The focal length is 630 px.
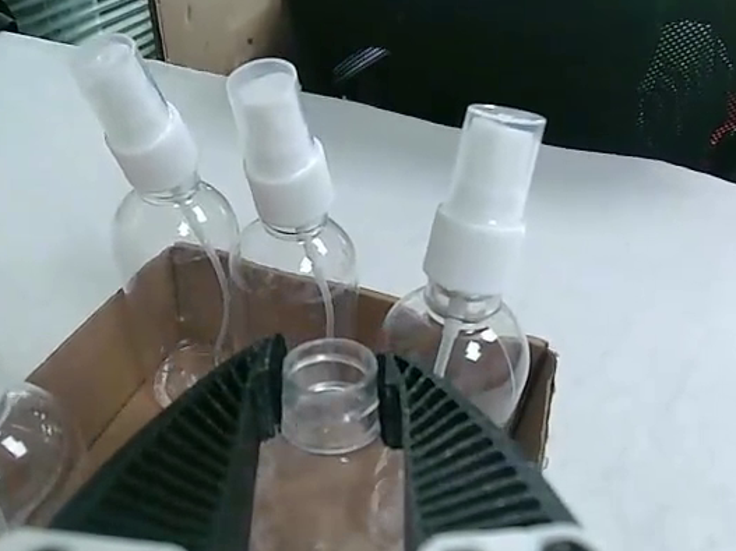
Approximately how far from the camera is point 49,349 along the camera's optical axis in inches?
11.16

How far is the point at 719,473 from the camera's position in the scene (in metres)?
0.265

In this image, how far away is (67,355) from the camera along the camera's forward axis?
0.726 feet

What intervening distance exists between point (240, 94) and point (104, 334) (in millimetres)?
124

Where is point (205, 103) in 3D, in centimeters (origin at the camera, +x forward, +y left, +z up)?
(49.6, 12.8, 13.6)

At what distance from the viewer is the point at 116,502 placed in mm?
85

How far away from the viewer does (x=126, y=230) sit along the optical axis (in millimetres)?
202

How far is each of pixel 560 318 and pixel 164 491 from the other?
0.272 m

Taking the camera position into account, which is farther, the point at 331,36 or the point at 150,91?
the point at 331,36

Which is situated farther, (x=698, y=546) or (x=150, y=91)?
(x=698, y=546)

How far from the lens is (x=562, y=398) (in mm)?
290

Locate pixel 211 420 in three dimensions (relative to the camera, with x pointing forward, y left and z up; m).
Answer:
(0.105, 0.026, -0.024)

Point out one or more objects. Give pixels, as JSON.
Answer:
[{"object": "uncapped bottle", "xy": [330, 391]}]

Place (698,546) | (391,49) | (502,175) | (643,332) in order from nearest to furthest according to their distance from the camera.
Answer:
(502,175), (698,546), (643,332), (391,49)

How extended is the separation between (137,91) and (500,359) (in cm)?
12.5

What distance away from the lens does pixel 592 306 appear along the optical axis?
1.111ft

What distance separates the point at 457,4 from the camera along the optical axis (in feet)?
1.848

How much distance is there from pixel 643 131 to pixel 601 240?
26.2 cm
